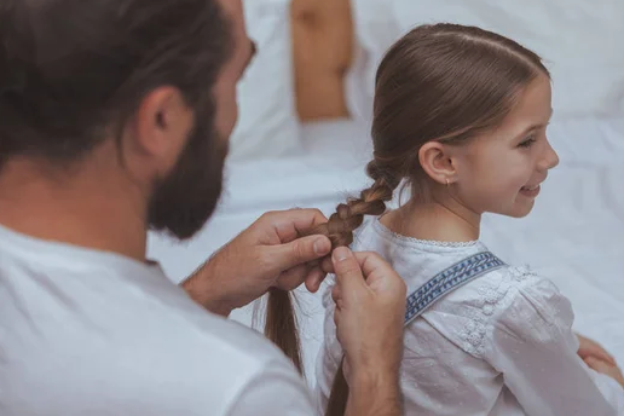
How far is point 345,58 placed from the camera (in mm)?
2460

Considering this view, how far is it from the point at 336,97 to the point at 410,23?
35 centimetres

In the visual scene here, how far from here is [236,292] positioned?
1.08 metres

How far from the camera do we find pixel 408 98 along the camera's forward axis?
3.32ft

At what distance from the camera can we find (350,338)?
0.93 m

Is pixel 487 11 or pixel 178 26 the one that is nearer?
pixel 178 26

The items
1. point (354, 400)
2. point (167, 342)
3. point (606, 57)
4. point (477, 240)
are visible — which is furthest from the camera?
point (606, 57)

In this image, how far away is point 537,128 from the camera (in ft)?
3.37

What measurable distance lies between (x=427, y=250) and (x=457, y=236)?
4cm

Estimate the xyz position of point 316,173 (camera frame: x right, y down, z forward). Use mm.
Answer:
(10, -80, 1964)

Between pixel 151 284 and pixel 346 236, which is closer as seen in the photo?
pixel 151 284

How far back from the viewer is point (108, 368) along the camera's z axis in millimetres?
711

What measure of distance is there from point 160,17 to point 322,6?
5.59 ft

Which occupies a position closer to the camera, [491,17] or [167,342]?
[167,342]

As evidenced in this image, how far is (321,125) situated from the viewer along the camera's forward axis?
2409 mm

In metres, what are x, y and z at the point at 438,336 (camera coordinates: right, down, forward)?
(0.15, 0.15, 1.01)

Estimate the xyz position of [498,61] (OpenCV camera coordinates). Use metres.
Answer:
(0.22, -0.17, 1.01)

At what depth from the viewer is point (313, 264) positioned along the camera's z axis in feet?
3.48

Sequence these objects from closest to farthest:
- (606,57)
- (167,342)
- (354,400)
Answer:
(167,342) < (354,400) < (606,57)

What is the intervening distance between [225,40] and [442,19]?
1.53m

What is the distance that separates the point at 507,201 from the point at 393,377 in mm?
286

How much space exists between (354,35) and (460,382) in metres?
1.56

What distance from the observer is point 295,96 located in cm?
245
